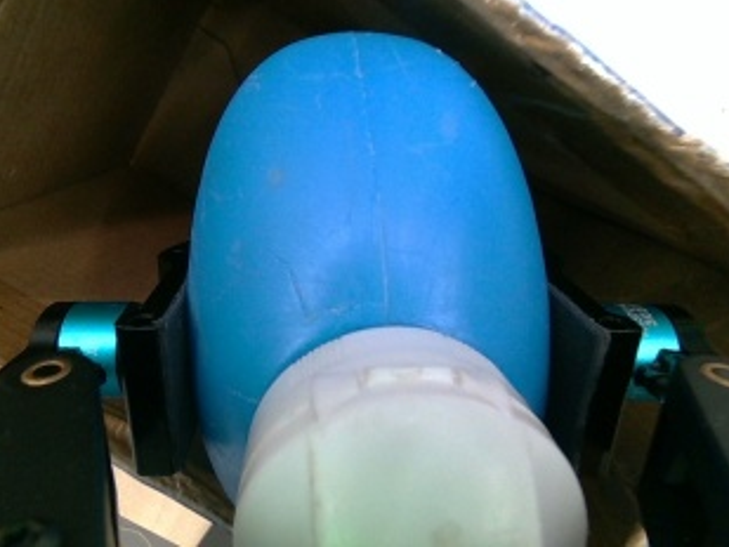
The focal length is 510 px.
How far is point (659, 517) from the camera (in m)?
0.070
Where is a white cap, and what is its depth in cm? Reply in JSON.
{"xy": [404, 456], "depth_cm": 5.1}
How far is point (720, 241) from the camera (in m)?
0.095
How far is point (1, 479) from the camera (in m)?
0.053
